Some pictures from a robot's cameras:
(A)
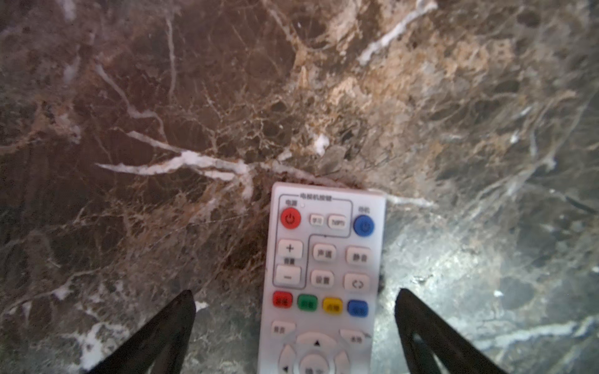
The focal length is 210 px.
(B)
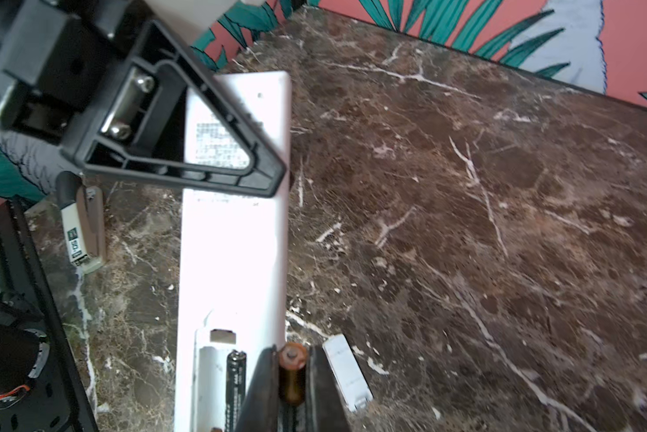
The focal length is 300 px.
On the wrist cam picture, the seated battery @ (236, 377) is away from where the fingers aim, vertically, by 32 mm down.
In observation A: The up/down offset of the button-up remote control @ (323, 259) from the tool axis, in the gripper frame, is 20 mm up.
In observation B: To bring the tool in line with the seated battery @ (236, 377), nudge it left.
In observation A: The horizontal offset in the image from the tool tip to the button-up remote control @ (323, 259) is 14 mm to the right.
